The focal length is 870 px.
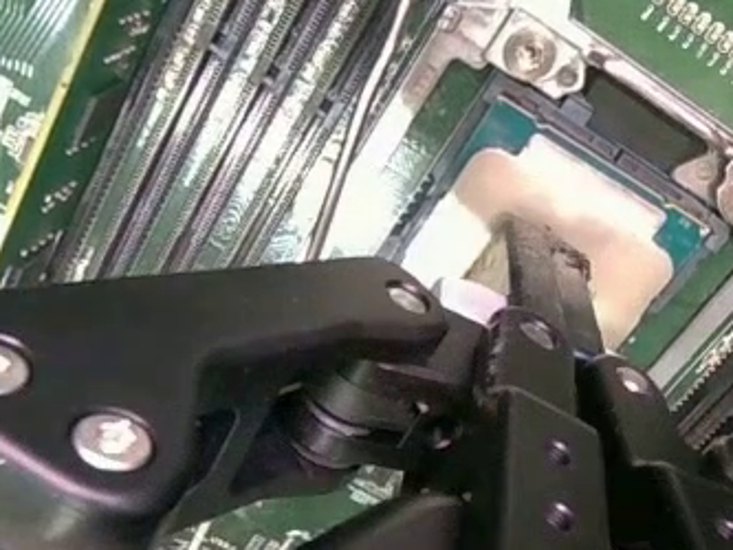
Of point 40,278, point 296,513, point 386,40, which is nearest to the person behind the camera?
point 386,40

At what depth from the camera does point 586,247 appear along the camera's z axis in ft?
0.511

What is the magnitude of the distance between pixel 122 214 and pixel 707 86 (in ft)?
0.359

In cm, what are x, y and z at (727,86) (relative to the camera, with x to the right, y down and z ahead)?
(6.3, -3.3, 14.7)

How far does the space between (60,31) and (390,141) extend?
6.0 cm

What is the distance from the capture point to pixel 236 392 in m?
0.093

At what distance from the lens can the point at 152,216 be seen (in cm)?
17.1

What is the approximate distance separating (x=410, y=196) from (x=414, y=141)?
0.010 metres

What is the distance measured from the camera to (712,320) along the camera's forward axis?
164mm

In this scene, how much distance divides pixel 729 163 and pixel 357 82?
67 millimetres

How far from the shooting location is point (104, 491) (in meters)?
0.066

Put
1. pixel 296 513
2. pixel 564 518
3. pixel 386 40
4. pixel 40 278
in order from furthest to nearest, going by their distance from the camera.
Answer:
pixel 296 513 > pixel 40 278 > pixel 386 40 > pixel 564 518

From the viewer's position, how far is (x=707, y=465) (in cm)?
11.4

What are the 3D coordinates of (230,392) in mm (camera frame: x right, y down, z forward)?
(-14, 12, 92)

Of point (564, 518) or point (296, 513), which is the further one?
point (296, 513)

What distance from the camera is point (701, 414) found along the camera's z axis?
17.4cm

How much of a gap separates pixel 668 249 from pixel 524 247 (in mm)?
30

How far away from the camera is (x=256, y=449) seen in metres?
0.108

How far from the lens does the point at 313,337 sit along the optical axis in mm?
97

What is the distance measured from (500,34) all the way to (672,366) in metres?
0.074

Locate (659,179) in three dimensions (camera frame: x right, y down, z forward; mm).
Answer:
(52, -17, 151)

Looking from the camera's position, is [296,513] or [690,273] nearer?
[690,273]

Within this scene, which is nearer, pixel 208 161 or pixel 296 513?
pixel 208 161
